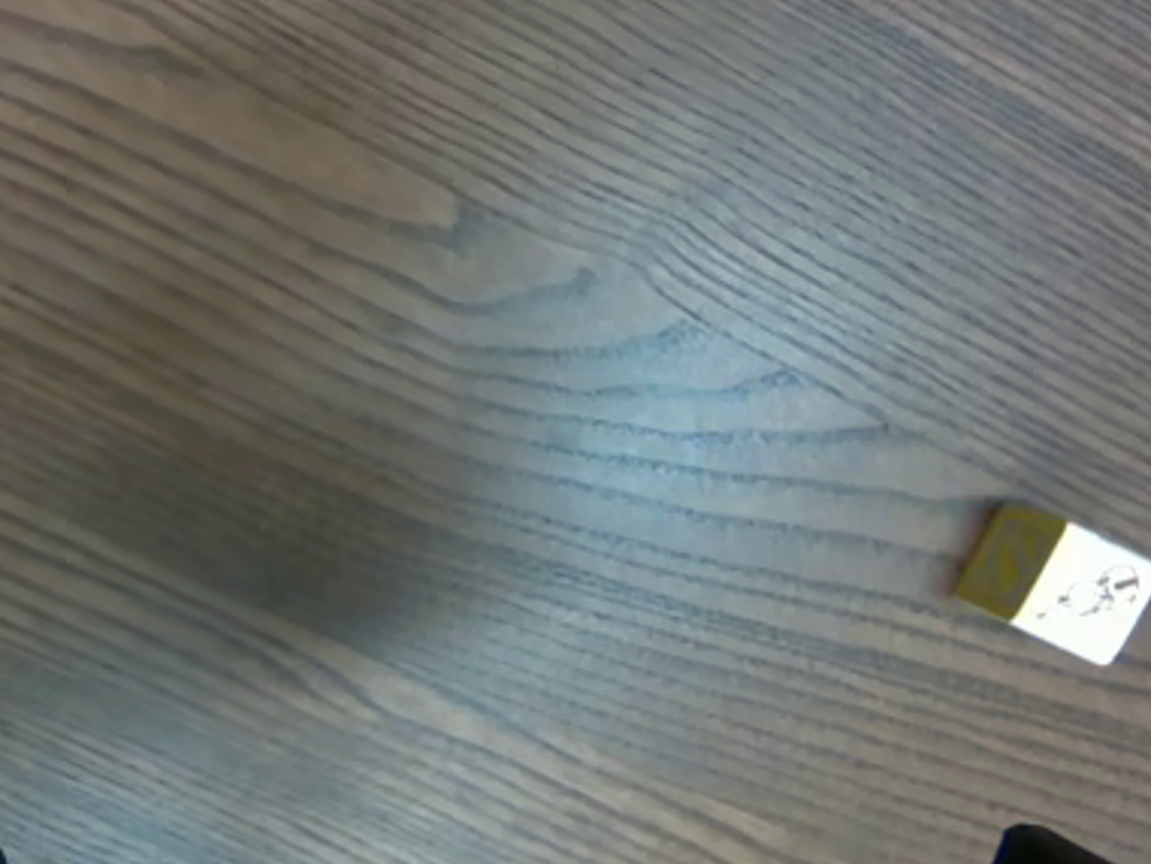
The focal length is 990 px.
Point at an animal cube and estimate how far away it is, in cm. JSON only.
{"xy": [1052, 578], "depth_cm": 25.1}
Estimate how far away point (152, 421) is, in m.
0.261
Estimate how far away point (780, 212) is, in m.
0.261
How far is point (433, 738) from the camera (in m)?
0.282
